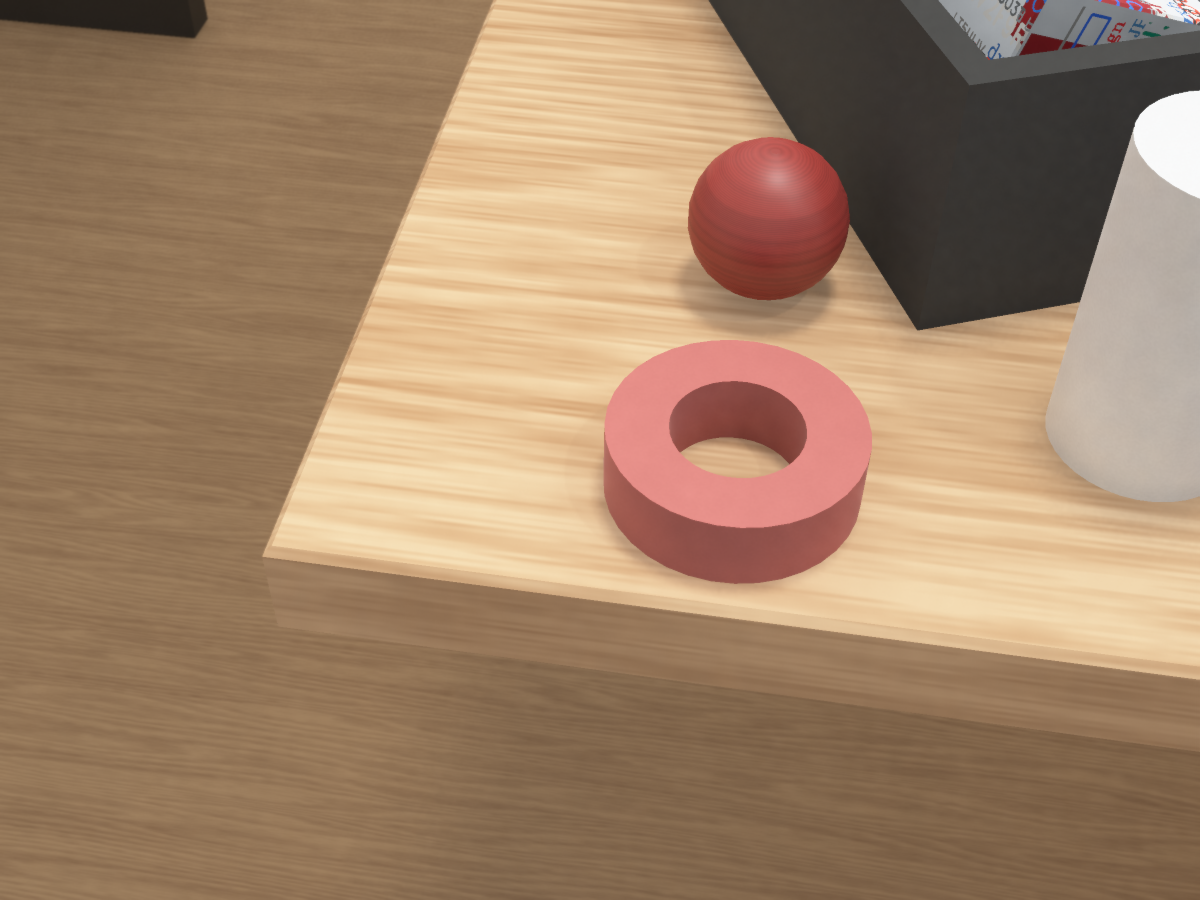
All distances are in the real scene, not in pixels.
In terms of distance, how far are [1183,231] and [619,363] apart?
143 mm

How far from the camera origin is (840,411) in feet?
1.16

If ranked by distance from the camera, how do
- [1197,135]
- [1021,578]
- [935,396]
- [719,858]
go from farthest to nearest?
1. [719,858]
2. [935,396]
3. [1021,578]
4. [1197,135]

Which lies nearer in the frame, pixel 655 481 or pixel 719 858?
pixel 655 481

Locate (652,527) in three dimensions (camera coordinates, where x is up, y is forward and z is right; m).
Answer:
(-0.017, 0.338, 0.012)

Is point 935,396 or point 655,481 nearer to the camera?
point 655,481

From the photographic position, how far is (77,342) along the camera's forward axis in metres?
1.36

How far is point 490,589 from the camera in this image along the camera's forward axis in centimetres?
34.2

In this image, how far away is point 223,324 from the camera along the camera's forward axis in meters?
1.38

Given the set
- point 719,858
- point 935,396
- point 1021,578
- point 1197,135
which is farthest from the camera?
point 719,858

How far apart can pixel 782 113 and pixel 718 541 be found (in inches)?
7.58

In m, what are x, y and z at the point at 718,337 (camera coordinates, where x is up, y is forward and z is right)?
(0.030, 0.400, 0.031)

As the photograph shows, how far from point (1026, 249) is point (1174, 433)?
71 mm

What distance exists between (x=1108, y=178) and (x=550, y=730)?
75.7 centimetres

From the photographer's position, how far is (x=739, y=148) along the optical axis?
391 millimetres

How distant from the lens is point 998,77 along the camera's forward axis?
1.154ft

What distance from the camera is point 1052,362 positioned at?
0.39 meters

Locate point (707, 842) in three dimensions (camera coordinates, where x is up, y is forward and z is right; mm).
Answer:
(-263, 1010, 72)

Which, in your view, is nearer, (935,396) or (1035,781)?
(935,396)

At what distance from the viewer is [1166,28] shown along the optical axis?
420mm

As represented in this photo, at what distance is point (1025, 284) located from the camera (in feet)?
1.32

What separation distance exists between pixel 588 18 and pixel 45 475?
871mm

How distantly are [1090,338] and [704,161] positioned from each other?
0.15 m
